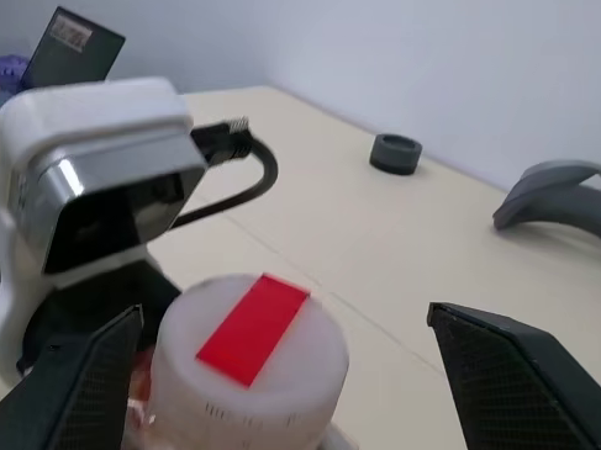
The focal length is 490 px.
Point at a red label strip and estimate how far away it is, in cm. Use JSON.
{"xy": [249, 333], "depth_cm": 10.6}
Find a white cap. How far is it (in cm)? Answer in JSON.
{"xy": [244, 433], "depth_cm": 9.6}
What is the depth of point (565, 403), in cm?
6.5
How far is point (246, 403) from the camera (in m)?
0.094
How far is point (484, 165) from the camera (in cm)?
66.2
